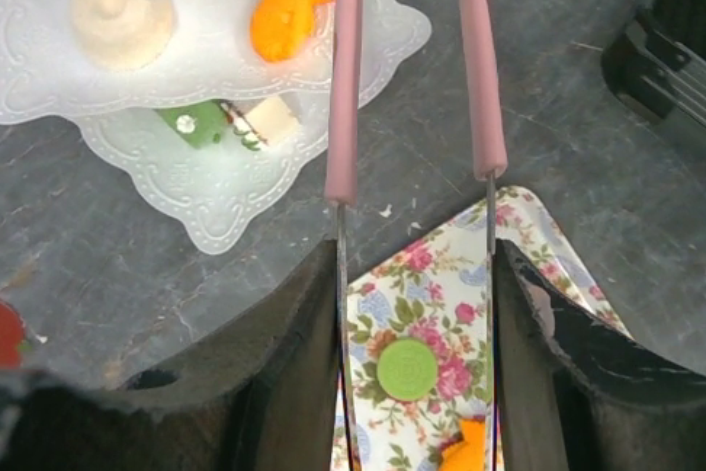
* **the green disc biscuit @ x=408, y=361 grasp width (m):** 0.045
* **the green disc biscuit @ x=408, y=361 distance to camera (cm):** 46.1
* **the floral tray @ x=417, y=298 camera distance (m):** 0.475
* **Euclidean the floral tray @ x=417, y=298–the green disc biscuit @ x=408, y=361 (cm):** 4.6
